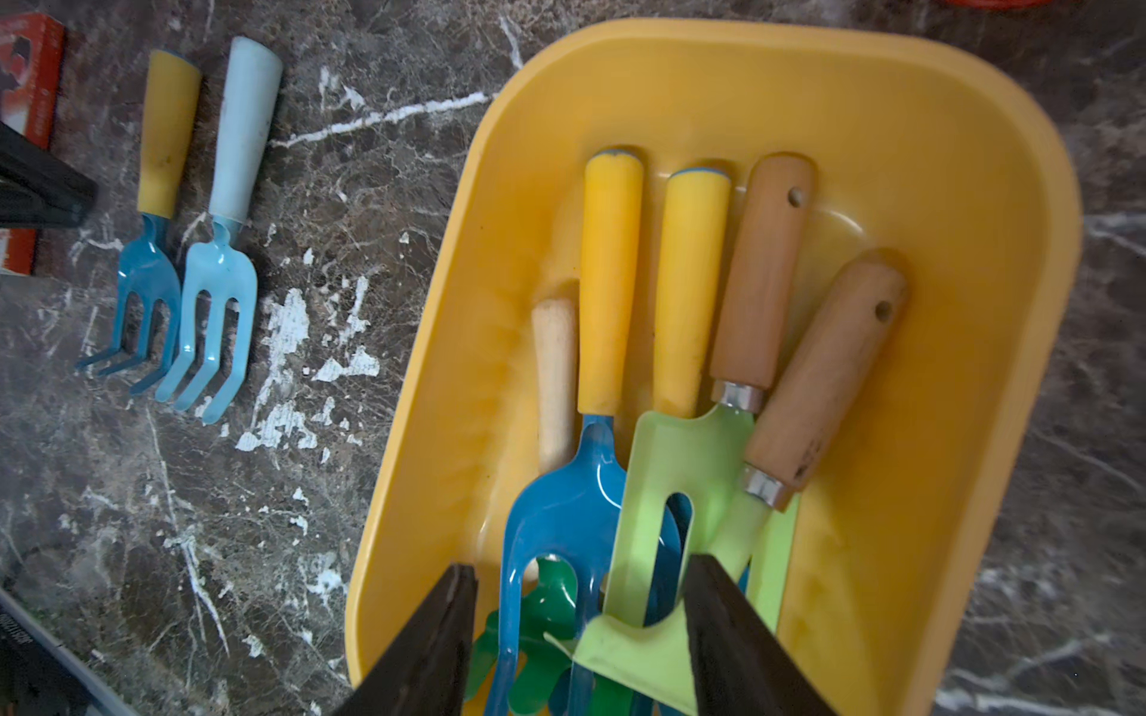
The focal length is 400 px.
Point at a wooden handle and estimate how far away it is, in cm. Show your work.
Pixel: (782, 182)
Edge pixels: (732, 262), (792, 275)
Size in the image = √((792 − 732)² + (275 − 262)²) = 61 px
True size ≈ 2.1 cm
Depth = focal length × true size ÷ size in the image = 400 × 2.1 ÷ 61 = 13.8 cm
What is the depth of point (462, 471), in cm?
17.8
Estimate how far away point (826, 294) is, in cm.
14.7
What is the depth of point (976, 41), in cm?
15.2
